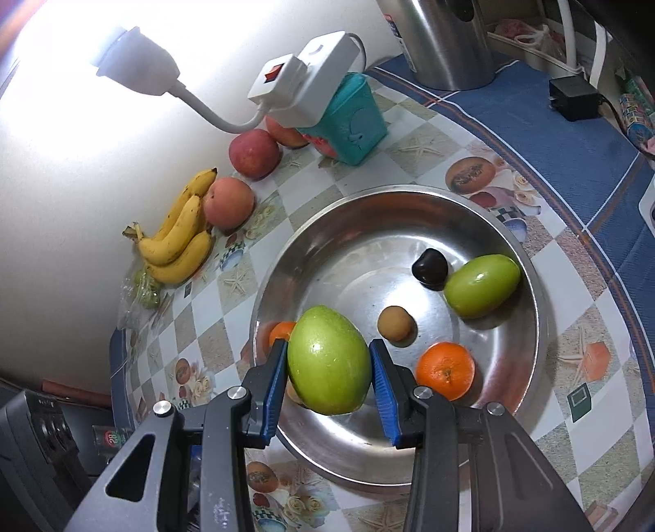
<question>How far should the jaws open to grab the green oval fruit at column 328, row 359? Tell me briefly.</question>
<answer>Roughly 0.035 metres.</answer>
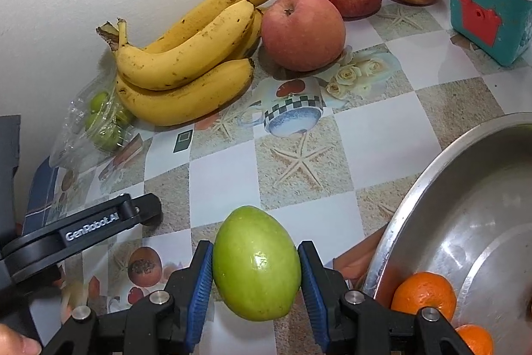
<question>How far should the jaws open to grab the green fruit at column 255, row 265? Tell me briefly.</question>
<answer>Roughly 0.035 metres.</answer>
